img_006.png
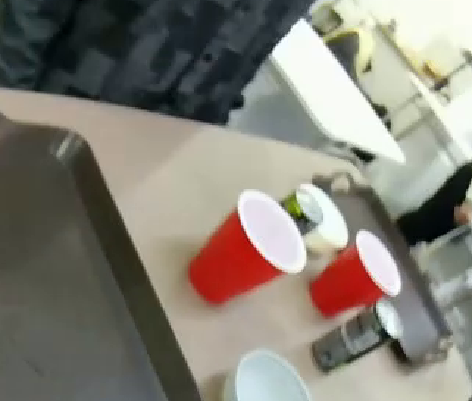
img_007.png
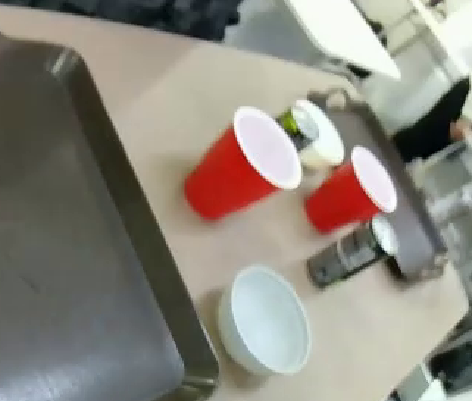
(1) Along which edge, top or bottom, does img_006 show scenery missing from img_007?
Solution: top
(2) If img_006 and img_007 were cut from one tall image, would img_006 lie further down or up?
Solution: up
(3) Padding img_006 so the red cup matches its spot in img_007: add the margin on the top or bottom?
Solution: bottom
